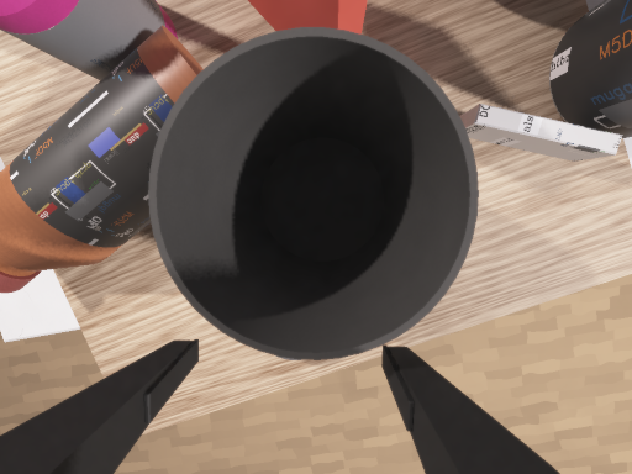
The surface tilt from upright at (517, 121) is 90°.
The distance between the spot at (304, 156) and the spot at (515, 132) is 11.4cm.
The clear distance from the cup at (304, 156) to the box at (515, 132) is 4.6cm.
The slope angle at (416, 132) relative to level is 89°.
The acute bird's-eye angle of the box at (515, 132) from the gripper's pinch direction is 11°.
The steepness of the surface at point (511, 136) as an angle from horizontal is 88°.
